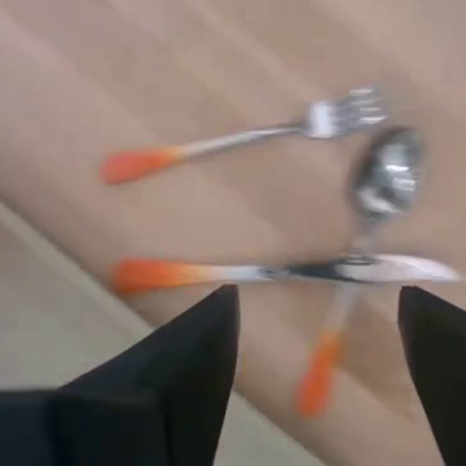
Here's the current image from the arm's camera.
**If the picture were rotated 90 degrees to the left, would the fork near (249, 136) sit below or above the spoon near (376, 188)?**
Below.

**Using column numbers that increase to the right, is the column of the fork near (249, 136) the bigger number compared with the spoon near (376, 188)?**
No.

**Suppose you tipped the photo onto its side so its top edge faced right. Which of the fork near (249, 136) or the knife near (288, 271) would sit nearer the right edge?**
The fork.

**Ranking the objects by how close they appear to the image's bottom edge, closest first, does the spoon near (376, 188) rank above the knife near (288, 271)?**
No.

